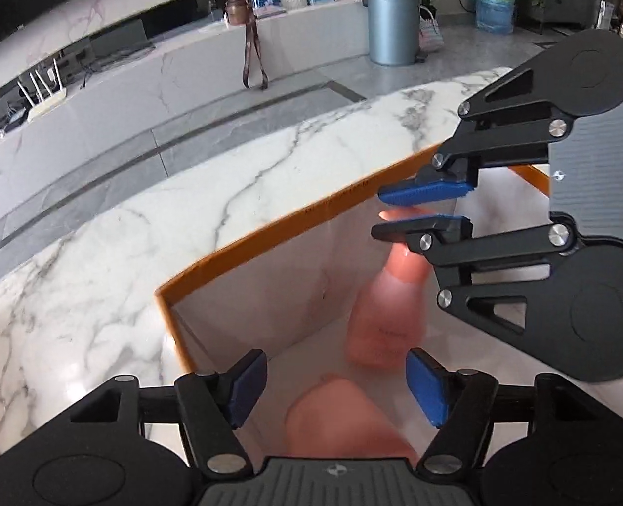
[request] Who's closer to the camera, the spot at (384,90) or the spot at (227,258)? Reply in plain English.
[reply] Of the spot at (384,90) and the spot at (227,258), the shallower in depth is the spot at (227,258).
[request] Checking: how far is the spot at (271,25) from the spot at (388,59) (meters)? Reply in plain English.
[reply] The Euclidean distance from the spot at (271,25) to the spot at (388,59) measures 0.54 metres.
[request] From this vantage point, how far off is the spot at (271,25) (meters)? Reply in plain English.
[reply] The spot at (271,25) has a depth from the camera of 1.32 metres.
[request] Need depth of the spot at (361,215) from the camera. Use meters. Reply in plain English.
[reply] From the lens, the spot at (361,215) is about 0.21 metres away.
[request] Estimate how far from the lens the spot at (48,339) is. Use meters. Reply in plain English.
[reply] Along the camera's viewing axis, the spot at (48,339) is 0.29 metres out.
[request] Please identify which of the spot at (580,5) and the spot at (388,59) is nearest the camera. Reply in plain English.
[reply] When the spot at (580,5) and the spot at (388,59) are compared by distance to the camera, the closer is the spot at (388,59).
